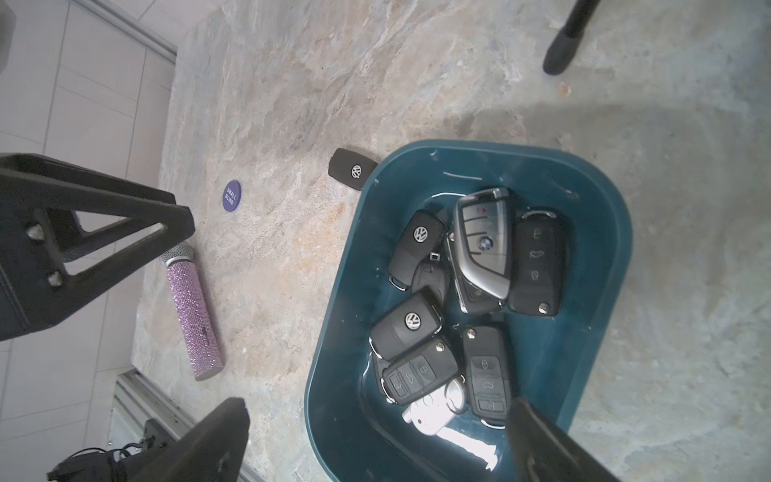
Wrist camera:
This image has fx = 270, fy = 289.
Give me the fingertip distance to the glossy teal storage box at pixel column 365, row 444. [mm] Approx. 179 mm
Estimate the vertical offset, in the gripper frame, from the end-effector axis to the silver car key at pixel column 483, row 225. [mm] Up by 17 mm
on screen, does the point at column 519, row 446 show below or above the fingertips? Below
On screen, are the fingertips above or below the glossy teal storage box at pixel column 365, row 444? Above
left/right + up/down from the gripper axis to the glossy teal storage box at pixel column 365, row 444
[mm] Left by 8 mm, down by 159 mm
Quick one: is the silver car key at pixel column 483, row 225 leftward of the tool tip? No
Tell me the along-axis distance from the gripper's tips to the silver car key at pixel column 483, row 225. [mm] Approx. 126 mm
